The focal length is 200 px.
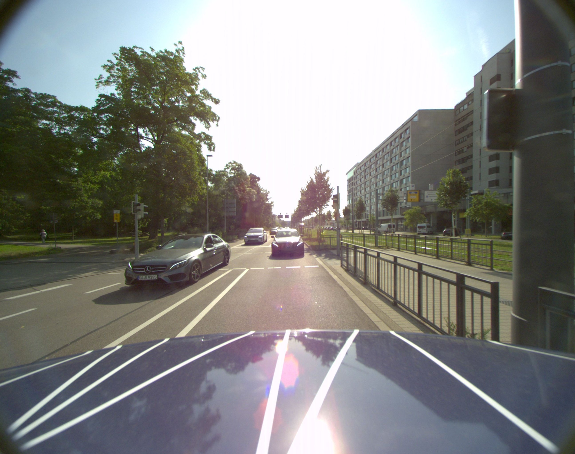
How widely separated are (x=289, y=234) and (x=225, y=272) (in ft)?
17.2

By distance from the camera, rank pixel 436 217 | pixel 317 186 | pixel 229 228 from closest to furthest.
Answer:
1. pixel 317 186
2. pixel 229 228
3. pixel 436 217

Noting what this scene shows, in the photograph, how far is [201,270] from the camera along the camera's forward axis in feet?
20.9

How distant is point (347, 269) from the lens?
656 cm

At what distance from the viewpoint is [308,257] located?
1059cm

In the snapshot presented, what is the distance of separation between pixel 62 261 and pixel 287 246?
40.9 feet

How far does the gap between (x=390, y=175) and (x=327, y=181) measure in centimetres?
5994

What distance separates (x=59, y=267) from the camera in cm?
978

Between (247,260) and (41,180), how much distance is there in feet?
45.8

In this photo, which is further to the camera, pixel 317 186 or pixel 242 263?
pixel 317 186

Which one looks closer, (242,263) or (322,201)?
(242,263)

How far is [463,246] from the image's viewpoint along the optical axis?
23.6ft

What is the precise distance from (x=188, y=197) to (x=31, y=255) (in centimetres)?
1060

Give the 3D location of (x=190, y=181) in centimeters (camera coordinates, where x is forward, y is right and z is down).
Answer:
(1556, -760, -364)

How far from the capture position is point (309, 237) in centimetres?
2595

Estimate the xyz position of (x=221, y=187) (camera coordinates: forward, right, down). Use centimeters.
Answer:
(3196, -1061, -654)

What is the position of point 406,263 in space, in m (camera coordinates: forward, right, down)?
(8.32, 4.86, 1.40)

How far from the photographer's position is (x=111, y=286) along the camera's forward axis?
252 inches

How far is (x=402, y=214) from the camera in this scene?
184 feet

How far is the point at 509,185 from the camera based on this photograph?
1683 inches

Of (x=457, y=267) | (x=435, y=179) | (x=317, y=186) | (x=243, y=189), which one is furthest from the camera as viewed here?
(x=435, y=179)

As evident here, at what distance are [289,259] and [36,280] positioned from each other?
9745 mm

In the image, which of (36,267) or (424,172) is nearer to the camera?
(36,267)
